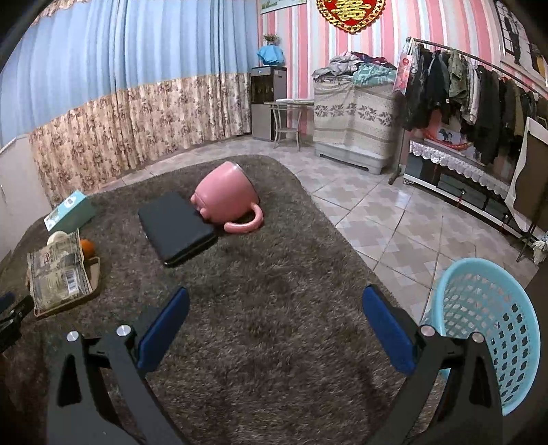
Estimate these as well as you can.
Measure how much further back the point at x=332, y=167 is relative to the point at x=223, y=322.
The gap is 1.6 m.
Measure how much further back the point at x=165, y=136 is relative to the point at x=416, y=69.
The gap is 1.1 m.
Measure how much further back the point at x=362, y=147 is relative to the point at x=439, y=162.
The gap is 0.4 m.
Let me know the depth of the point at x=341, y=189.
Maybe 1.5 m.
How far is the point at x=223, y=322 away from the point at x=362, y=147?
I'd say 1.9 m.
